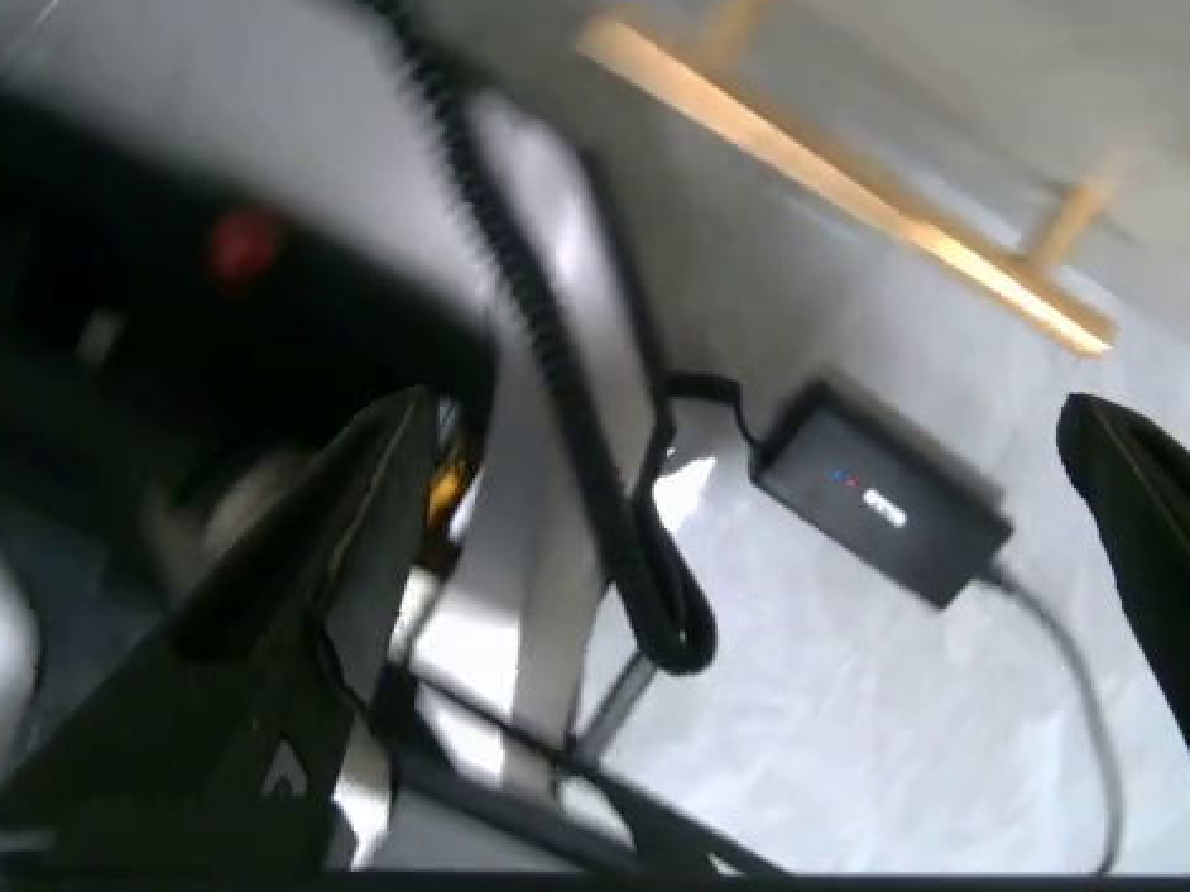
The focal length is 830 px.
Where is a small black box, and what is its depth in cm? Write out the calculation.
Location: (888, 488)
Edge pixels: (777, 421), (987, 565)
Span in pixels = √((987 − 777)² + (565 − 421)²) = 255 px
Actual span ≈ 23.1 cm
Depth = focal length × actual span ÷ span in pixels = 830 × 23.1 ÷ 255 = 75.2 cm
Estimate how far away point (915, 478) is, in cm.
69.6
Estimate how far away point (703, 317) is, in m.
0.67
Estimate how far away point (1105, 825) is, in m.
0.86
